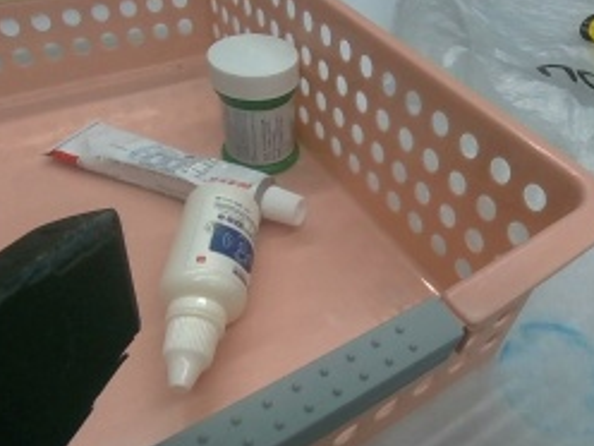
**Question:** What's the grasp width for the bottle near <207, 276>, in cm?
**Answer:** 2.8

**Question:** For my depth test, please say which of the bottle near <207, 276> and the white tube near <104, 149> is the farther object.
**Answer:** white tube

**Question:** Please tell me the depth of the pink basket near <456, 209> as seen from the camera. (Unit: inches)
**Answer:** 7.5

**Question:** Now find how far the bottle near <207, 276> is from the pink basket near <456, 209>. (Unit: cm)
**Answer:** 9.2

